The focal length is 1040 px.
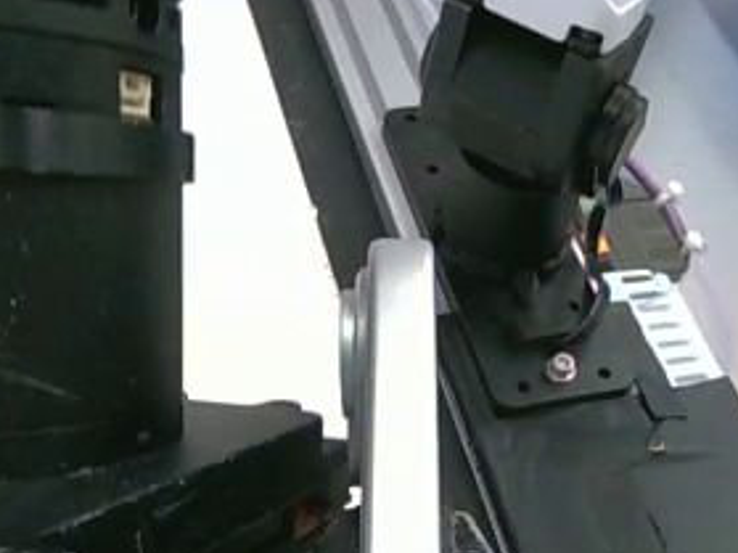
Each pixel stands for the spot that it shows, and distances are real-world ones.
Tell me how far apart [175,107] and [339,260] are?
0.387 metres

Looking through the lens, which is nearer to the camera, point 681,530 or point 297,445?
point 297,445

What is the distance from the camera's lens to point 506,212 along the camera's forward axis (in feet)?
1.523

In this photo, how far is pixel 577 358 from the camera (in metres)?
0.474

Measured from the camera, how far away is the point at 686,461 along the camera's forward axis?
44.7 centimetres

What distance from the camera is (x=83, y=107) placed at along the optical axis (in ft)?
0.365

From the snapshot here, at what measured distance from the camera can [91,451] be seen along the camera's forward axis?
0.110m

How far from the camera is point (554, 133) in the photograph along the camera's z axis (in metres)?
0.410

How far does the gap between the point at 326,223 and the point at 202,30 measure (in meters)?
0.160

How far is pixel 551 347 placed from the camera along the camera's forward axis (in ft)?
1.556

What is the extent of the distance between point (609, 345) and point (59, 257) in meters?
0.401

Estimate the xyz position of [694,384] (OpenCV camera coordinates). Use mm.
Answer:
(152, 51, 476)

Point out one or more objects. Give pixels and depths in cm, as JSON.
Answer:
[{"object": "phone", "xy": [400, 533], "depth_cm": 9.9}]

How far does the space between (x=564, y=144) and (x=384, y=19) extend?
0.258 meters

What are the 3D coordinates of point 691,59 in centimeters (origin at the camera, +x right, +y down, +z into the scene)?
(19.9, -13.2, 65.0)

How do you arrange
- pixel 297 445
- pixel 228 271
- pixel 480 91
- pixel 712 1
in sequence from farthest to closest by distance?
pixel 712 1
pixel 228 271
pixel 480 91
pixel 297 445

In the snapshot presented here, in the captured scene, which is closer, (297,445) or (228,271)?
(297,445)

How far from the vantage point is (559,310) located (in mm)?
485
